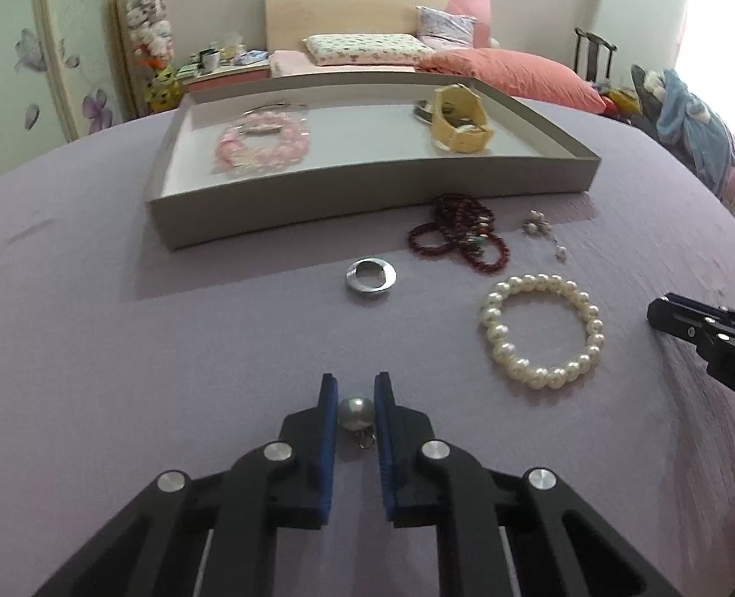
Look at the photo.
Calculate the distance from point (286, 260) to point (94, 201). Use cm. approx. 18.6 cm
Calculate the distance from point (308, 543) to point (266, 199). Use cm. approx. 15.6 cm
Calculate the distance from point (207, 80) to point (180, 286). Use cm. approx. 184.7 cm
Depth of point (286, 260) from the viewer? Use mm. approx. 174 mm
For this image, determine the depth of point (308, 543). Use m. approx. 0.092 m
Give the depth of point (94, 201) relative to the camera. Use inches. approx. 8.1 in
